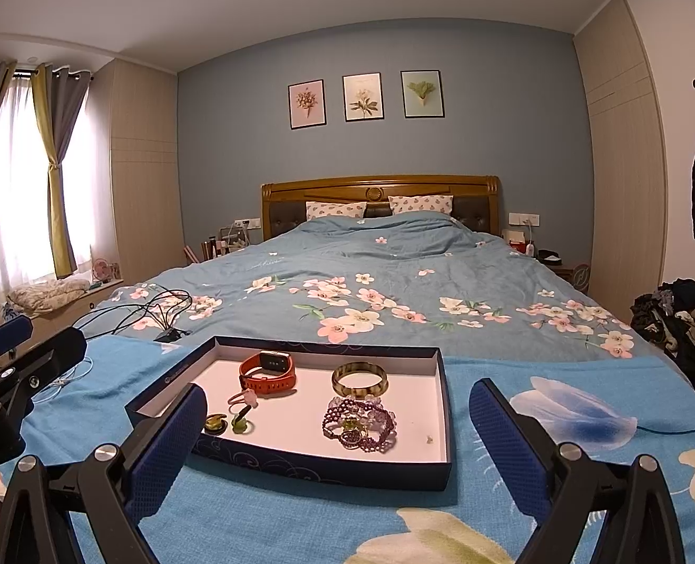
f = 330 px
What's the extra depth of pixel (355, 214) beyond pixel (415, 436) in m? Tell me briefly.

Relative to the camera, pixel (355, 214) is deeper than pixel (415, 436) by 1.94 m.

Distance between pixel (222, 201) and pixel (258, 29) please
(Unit: m) Tell me briefly.

distance from pixel (222, 201) to pixel (258, 29) is roughly 1.57 m

In this image, which is closer: pixel (222, 201) or pixel (562, 130)? Tell me briefly.

Depth-wise, of pixel (222, 201) and pixel (562, 130), the nearer is pixel (562, 130).

